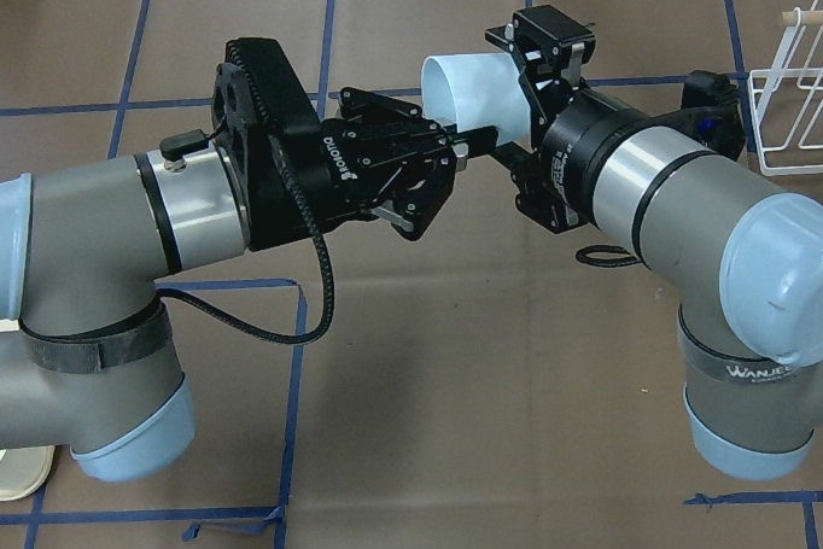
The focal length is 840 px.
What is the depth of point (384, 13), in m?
1.042
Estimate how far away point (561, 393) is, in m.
0.830
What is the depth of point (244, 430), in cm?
83.4
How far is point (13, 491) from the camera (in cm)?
80.4
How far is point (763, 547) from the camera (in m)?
0.762
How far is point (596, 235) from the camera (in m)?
0.899
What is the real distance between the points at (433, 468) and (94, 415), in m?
0.359
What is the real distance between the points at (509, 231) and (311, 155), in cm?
41.0
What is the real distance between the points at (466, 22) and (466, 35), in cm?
1.9
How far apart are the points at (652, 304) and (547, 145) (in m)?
0.372
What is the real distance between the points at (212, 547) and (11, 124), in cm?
57.9
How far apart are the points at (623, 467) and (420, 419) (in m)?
0.201
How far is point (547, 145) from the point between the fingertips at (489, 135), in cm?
8.7
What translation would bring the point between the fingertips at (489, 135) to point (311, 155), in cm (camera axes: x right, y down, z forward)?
-10.6, 2.7, -8.7
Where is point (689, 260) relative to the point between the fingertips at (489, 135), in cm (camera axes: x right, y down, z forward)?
10.8, 9.4, -16.9
